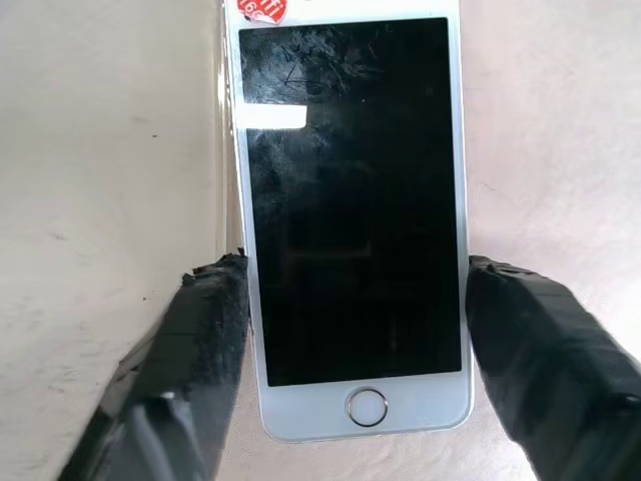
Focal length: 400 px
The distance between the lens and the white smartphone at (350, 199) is 4 inches.
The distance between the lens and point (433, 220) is 4 inches.
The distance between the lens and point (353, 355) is 4 inches.
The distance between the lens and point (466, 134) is 4 inches.
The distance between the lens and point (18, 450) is 4 inches.
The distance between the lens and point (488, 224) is 4 inches.
